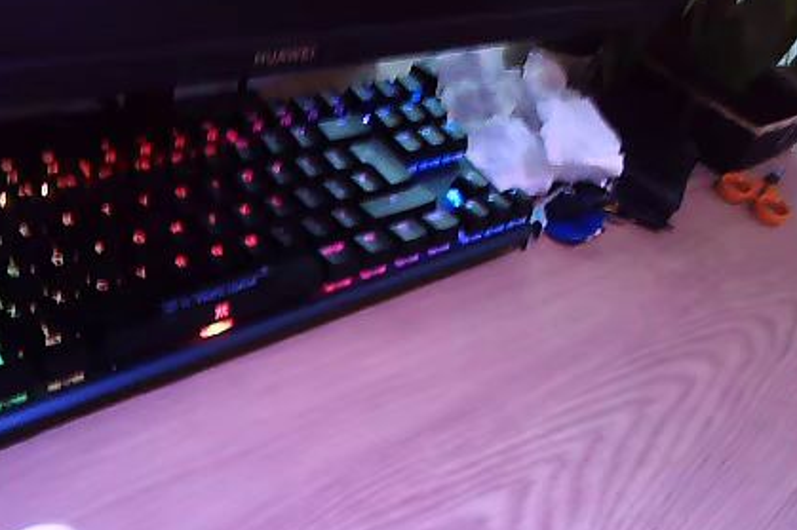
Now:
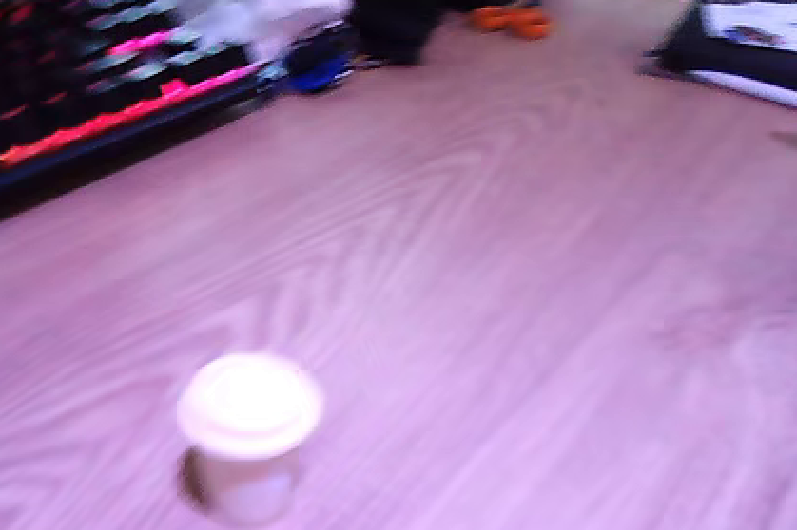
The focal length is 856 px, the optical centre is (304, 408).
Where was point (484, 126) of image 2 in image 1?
[715, 330]
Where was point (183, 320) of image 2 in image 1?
[448, 501]
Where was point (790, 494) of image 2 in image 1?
out of view
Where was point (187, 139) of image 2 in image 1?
[453, 272]
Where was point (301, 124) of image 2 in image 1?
[553, 280]
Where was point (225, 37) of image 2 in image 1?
[504, 172]
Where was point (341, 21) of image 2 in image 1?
[608, 182]
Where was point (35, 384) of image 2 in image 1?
out of view
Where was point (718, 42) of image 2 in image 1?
out of view
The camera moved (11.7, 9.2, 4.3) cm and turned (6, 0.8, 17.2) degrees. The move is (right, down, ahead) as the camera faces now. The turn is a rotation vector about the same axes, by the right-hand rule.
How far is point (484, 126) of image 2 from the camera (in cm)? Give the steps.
Match in image 1: (715, 330)
Lens distortion: small
With the camera's turn undone = (715, 330) rotated by (-6, -0.8, -17.2) degrees = (669, 305)
Parallax in x = 669 − 484 = 185 px
Pixels from centre = 669 − 304 = 365 px
Depth = (focal length × move right − pixels from centre × move ahead) ÷ parallax = (856 × 11.7 − 365 × 4.3) ÷ 185 = (10015.2 − 1569.5) ÷ 185 = 8445.7 ÷ 185 = 45.7 cm
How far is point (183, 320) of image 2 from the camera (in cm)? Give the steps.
Match in image 1: (448, 501)
Lens distortion: small
With the camera's turn undone = (448, 501) rotated by (-6, -0.8, -17.2) degrees = (473, 545)
Parallax in x = 473 − 183 = 290 px
Pixels from centre = 473 − 304 = 169 px
Depth = (focal length × move right − pixels from centre × move ahead) ÷ parallax = (856 × 11.7 − 169 × 4.3) ÷ 290 = (10015.2 − 726.7) ÷ 290 = 9288.5 ÷ 290 = 32.0 cm
